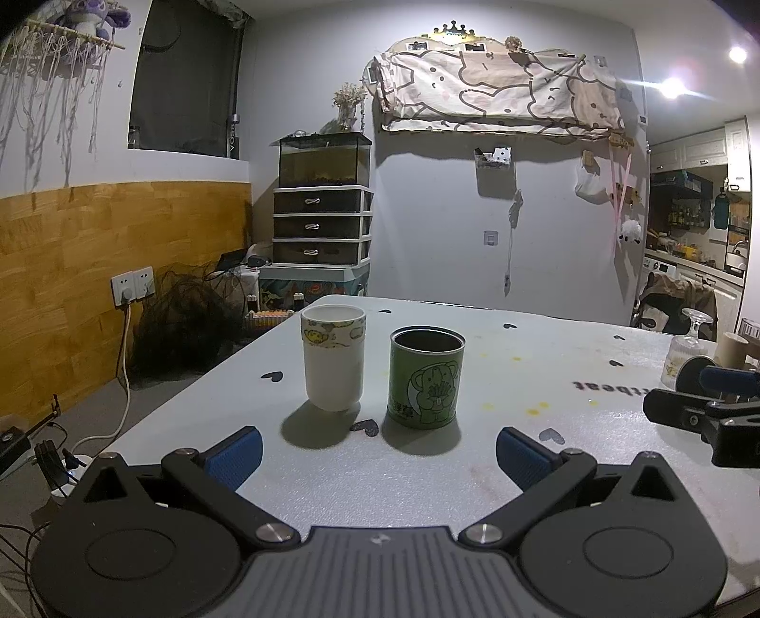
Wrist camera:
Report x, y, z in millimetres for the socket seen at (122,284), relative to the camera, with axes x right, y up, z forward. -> -726, 177, 803
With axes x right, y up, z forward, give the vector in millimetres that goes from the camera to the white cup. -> -43, 16, 320
